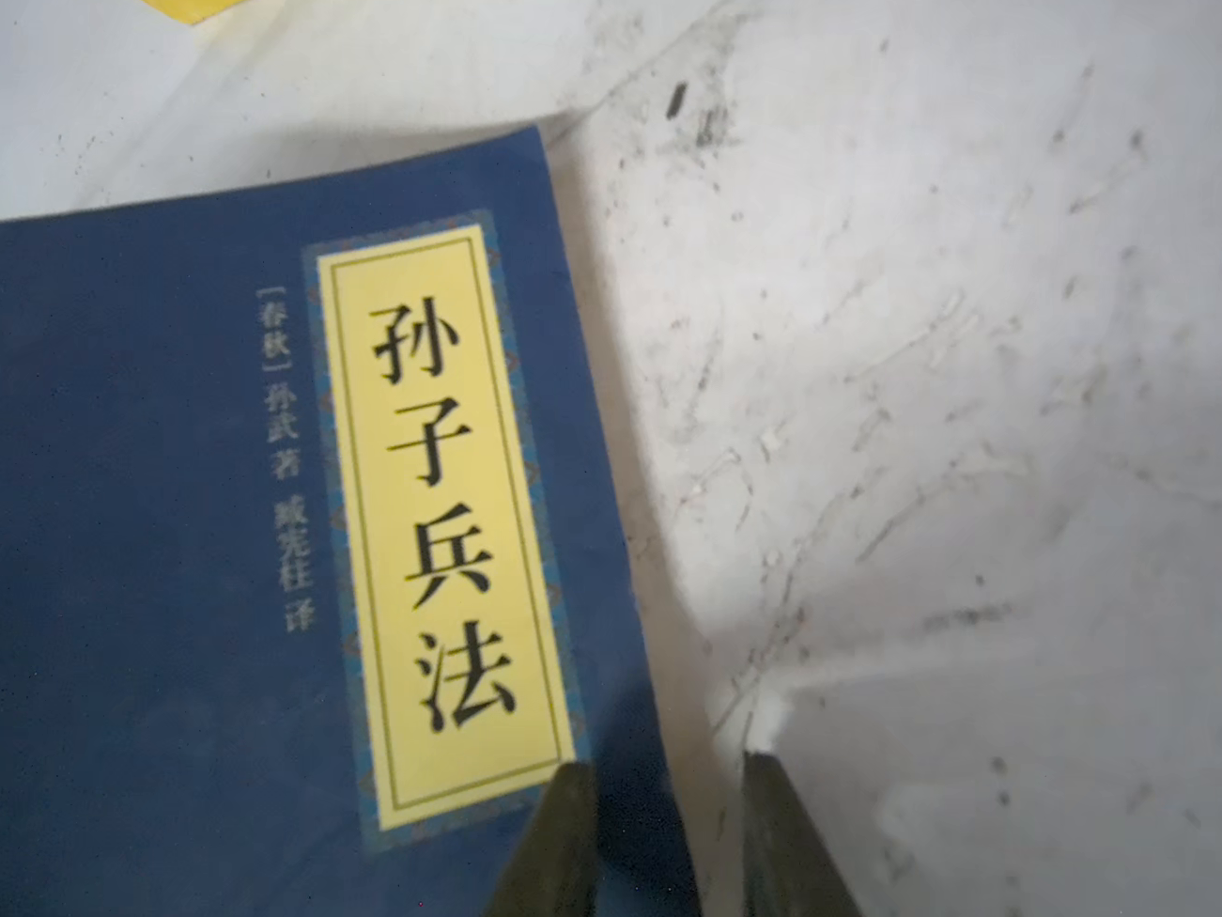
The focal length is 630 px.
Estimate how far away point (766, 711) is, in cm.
9.9
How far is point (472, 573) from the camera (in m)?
0.106
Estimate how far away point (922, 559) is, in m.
0.091
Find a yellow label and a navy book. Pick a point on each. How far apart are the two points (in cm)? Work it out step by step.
Yellow label: pixel (471, 736), depth ≈ 10.0 cm
Navy book: pixel (214, 638), depth ≈ 10.2 cm
Difference across the image ≈ 4.4 cm
Depth difference = 10.2 - 10.0 = 0.2 cm
Straight-line distance = sqrt(difference across the image^2 + depth difference^2) = sqrt(4.4^2 + 0.2^2) = 4.4 cm
